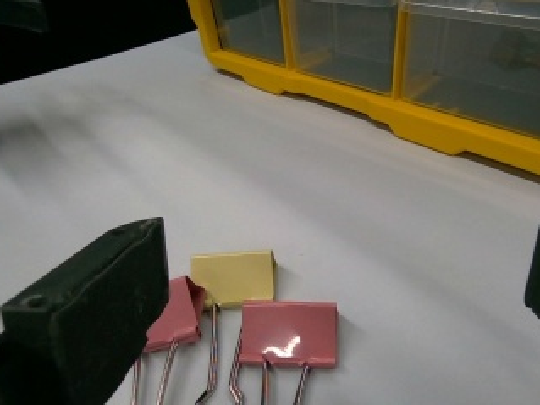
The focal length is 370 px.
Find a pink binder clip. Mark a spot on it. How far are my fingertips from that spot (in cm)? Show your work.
Where the fingertips would meet: pixel (338, 223), depth: about 11.2 cm
Pink binder clip: pixel (288, 327), depth: about 16.0 cm
Forward = object depth - fingertip depth = 16.0 - 11.2 = 4.8 cm
Right of the fingertips: about -1.8 cm
Down from the fingertips: about 4.8 cm
Total distance = sqrt(forward^2 + right^2 + down^2) = sqrt(4.8^2 + (-1.8)^2 + 4.8^2) = 7.0 cm
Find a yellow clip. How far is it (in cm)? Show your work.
Pixel: (234, 273)
Edges: (232, 252), (235, 305)
Apparent span = sqrt((235 - 232)^2 + (305 - 252)^2) = 53 px
Actual span: about 2.6 cm
Depth = focal length * actual span / apparent span = 370 * 2.6 / 53 = 18.2 cm
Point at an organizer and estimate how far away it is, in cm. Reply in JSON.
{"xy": [478, 72], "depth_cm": 24.0}
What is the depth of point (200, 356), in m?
0.165
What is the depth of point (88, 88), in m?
0.440
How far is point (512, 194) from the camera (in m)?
0.230
